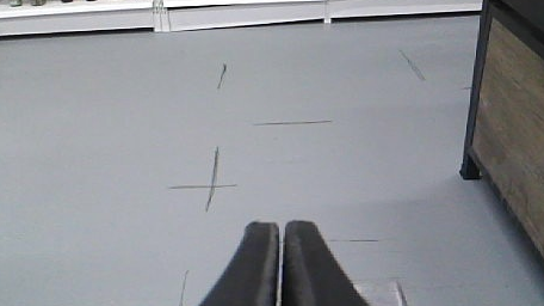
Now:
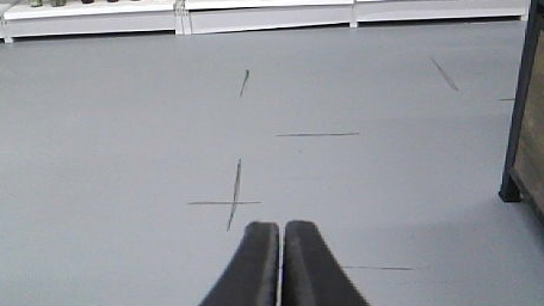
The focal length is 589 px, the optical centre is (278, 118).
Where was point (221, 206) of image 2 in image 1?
[200, 189]
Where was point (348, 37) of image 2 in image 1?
[323, 33]
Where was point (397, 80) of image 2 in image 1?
[368, 72]
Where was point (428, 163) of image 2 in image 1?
[396, 146]
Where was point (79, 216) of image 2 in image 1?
[64, 201]
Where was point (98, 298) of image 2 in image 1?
[84, 273]
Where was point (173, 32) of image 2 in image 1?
[152, 30]
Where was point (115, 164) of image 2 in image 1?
[97, 153]
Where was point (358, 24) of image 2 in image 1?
[332, 20]
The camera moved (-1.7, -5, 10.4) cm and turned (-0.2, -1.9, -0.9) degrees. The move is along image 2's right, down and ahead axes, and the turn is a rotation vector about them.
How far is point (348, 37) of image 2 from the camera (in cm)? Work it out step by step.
In image 1: (323, 33)
Lens distortion: small
Corrected for the turn = (323, 33) rotated by (0.2, 1.9, 0.9) degrees = (344, 32)
Shift in y = 32 − 37 = -5 px, too small to triangulate
Depth by eye ≈ 303.2 cm
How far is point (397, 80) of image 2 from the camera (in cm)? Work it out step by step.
In image 1: (368, 72)
Lens distortion: small
Corrected for the turn = (368, 72) rotated by (0.2, 1.9, 0.9) degrees = (389, 71)
Shift in y = 71 − 80 = -9 px, too small to triangulate
Depth by eye ≈ 252.2 cm
